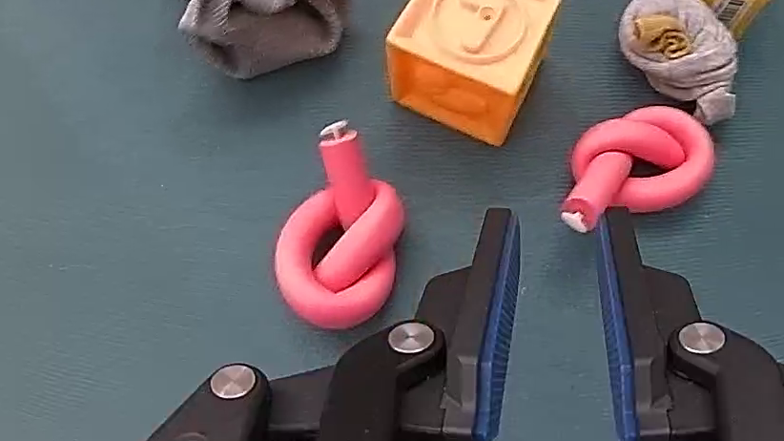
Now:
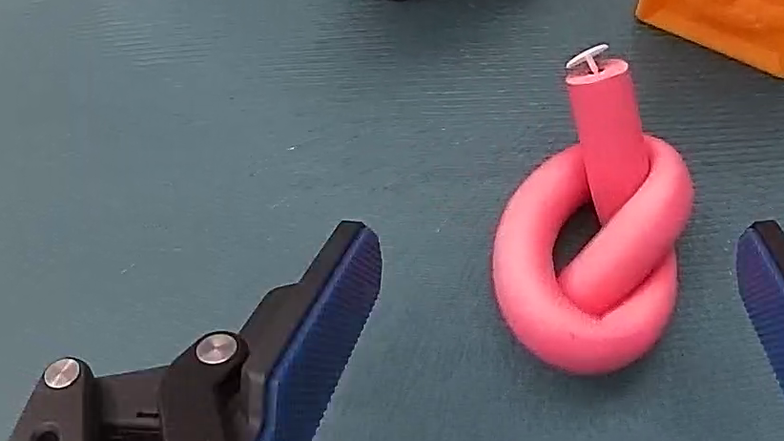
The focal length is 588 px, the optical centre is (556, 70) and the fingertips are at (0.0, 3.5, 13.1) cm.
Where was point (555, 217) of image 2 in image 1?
[315, 231]
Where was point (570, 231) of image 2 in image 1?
[325, 240]
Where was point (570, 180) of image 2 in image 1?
[325, 208]
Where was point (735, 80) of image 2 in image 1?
[462, 146]
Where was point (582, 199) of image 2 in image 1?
[333, 220]
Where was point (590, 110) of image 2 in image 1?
[333, 163]
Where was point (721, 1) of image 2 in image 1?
[438, 93]
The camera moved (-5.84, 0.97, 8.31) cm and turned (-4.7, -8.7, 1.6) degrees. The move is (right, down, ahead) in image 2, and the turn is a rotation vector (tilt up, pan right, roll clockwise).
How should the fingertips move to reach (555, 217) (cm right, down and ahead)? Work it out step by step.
In image 1: (315, 231)
Lens distortion: too large to triangulate
Depth ≈ 14.2 cm
Right of the camera = (x - centre x) · depth / focal length = (555 - 556) · 14.2 / 588 = 0.0 cm
Down from the camera = (y - centre y) · depth / focal length = (217 - 70) · 14.2 / 588 = 3.6 cm
From the fingertips = (right, down, depth) - fingertips = (0.0, 3.6, 14.2) - (0.0, 3.5, 13.1) = (0.0, 0.1, 1.1) cm
Between the fingers? maybe
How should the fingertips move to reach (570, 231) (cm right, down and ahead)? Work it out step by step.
In image 1: (325, 240)
Lens distortion: too large to triangulate
Depth ≈ 15.6 cm
Right of the camera = (x - centre x) · depth / focal length = (570 - 556) · 15.6 / 588 = 0.4 cm
Down from the camera = (y - centre y) · depth / focal length = (231 - 70) · 15.6 / 588 = 4.3 cm
From the fingertips = (right, down, depth) - fingertips = (0.4, 4.3, 15.6) - (0.0, 3.5, 13.1) = (0.4, 0.8, 2.5) cm
Between the fingers? no
